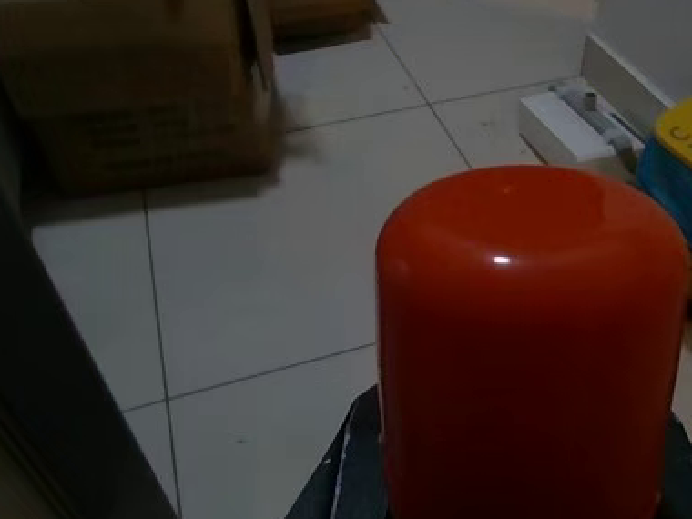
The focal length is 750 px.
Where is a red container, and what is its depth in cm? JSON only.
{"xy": [534, 279], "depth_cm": 5.8}
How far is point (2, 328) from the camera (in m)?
0.346
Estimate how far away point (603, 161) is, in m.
1.176
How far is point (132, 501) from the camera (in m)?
0.480
